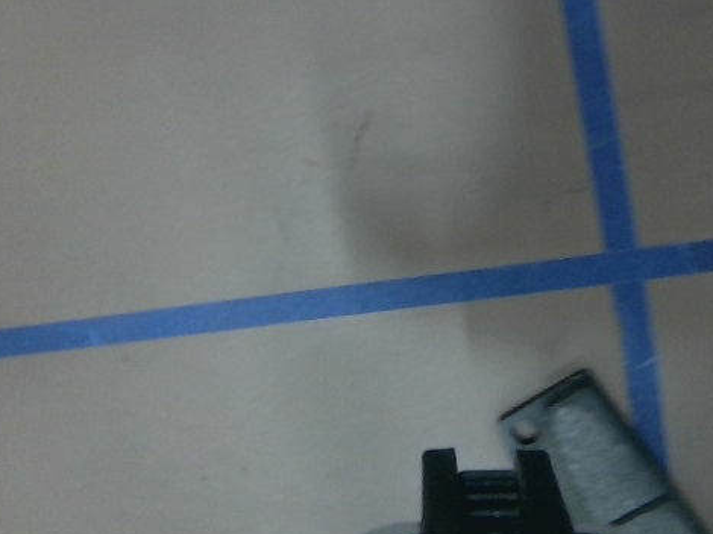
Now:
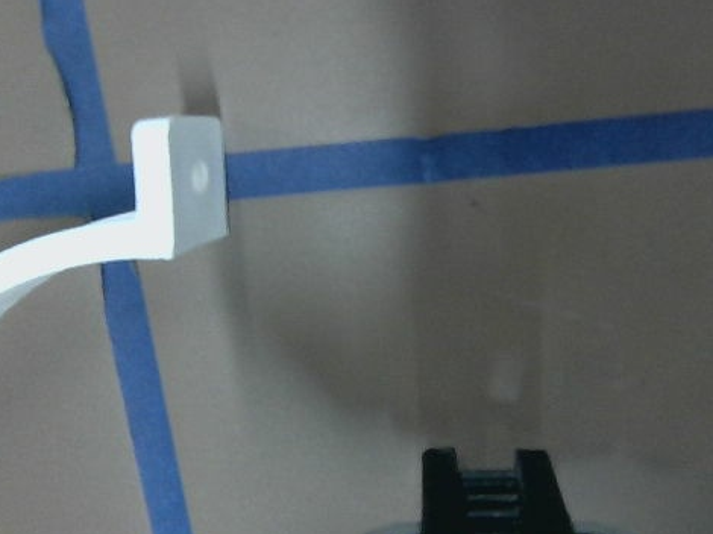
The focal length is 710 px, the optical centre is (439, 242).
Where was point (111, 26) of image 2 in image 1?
out of view
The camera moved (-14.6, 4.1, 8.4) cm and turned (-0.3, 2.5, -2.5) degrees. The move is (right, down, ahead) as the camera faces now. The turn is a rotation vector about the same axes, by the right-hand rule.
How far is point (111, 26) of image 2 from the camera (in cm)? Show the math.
Same point in image 1: out of view, so can't triangulate
Depth ≈ 14.7 cm
